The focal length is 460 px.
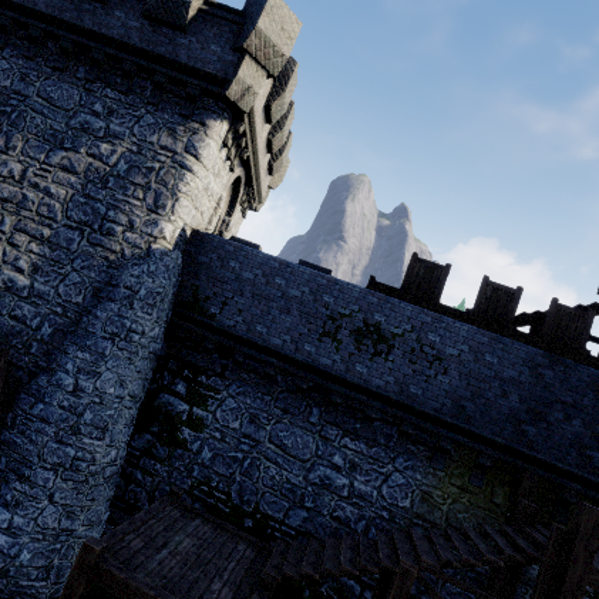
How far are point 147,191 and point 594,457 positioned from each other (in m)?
13.3

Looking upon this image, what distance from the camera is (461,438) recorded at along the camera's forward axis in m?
12.2

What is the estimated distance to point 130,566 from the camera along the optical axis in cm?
817

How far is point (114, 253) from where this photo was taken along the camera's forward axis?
39.8 feet

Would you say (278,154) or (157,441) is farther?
(278,154)

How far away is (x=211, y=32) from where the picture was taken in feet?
40.6

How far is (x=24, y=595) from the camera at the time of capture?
10.4 meters

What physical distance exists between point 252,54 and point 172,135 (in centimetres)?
316

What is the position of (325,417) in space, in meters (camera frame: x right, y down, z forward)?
(0.66, 3.24, 12.88)

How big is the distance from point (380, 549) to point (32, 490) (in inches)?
318

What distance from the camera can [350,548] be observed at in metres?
10.4

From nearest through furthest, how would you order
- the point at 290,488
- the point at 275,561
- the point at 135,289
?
the point at 275,561, the point at 135,289, the point at 290,488

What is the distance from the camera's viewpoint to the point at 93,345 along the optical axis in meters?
11.4

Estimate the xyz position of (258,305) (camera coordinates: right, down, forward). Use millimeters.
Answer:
(-1252, 143, 13283)

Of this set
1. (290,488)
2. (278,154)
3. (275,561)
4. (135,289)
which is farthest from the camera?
(278,154)

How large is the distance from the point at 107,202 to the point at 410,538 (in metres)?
11.3

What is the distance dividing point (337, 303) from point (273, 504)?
5817 millimetres

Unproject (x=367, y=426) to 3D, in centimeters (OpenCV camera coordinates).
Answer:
(181, 342, 1280)

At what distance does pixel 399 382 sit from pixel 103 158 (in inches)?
405

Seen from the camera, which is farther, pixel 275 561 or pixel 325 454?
pixel 325 454

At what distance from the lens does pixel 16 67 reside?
40.9 ft

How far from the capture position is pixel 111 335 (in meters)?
11.6

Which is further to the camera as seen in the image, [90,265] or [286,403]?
[286,403]
